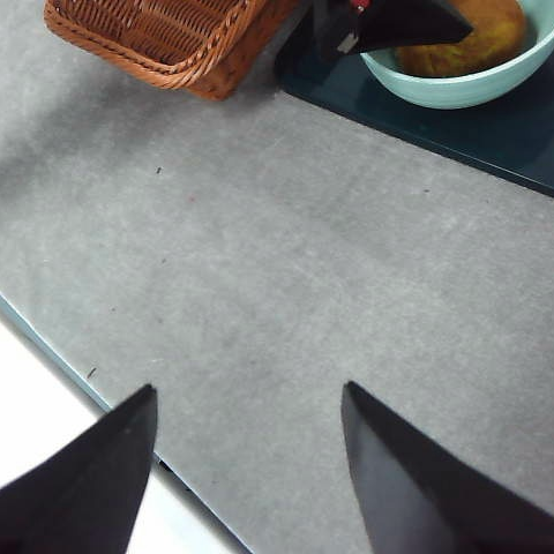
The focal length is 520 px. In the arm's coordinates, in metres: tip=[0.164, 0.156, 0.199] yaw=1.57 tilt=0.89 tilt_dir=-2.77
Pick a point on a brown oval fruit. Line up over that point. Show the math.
Brown oval fruit: pixel (495, 40)
Going straight down, the gripper lands at: (384, 466)
Offset right in the image ≈ 0.089 m
Offset up in the image ≈ 0.213 m
Image right, in the arm's axes = (cos(yaw), sin(yaw)) = (cos(1.57), sin(1.57)) = (0.001, 1.000)
Image up, in the arm's axes = (-sin(yaw), cos(yaw)) = (-1.000, 0.001)
Move = offset right × image right + offset up × image up = 0.089 × (0.001, 1.000) + 0.213 × (-1.000, 0.001) = (-0.213, 0.089) m
Target = tip + move = (0.164, 0.156) + (-0.213, 0.089) = (-0.049, 0.245) m
Distance to move = √((-0.213)² + 0.089²) = 0.231 m
Lined up already (within 0.02 m)? 0.231 ≥ 0.02, so no
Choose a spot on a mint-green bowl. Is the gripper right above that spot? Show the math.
Mint-green bowl: pixel (411, 89)
Going straight down, the gripper lands at: (384, 466)
Offset right in the image ≈ 0.043 m
Offset up in the image ≈ 0.191 m
Image right, in the arm's axes = (cos(yaw), sin(yaw)) = (cos(1.57), sin(1.57)) = (0.001, 1.000)
Image up, in the arm's axes = (-sin(yaw), cos(yaw)) = (-1.000, 0.001)
Move = offset right × image right + offset up × image up = 0.043 × (0.001, 1.000) + 0.191 × (-1.000, 0.001) = (-0.191, 0.043) m
Target = tip + move = (0.164, 0.156) + (-0.191, 0.043) = (-0.027, 0.199) m
Distance to move = √((-0.191)² + 0.043²) = 0.196 m
Lined up (within 0.02 m)? 0.196 ≥ 0.02, so no
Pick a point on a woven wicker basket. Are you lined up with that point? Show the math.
Woven wicker basket: pixel (197, 62)
Going straight down, the gripper lands at: (384, 466)
Offset right in the image ≈ -0.080 m
Offset up in the image ≈ 0.239 m
Image right, in the arm's axes = (cos(yaw), sin(yaw)) = (cos(1.57), sin(1.57)) = (0.001, 1.000)
Image up, in the arm's axes = (-sin(yaw), cos(yaw)) = (-1.000, 0.001)
Move = offset right × image right + offset up × image up = -0.080 × (0.001, 1.000) + 0.239 × (-1.000, 0.001) = (-0.239, -0.080) m
Target = tip + move = (0.164, 0.156) + (-0.239, -0.080) = (-0.075, 0.076) m
Distance to move = √((-0.239)² + (-0.080)²) = 0.252 m
Lined up (within 0.02 m)? 0.252 ≥ 0.02, so no
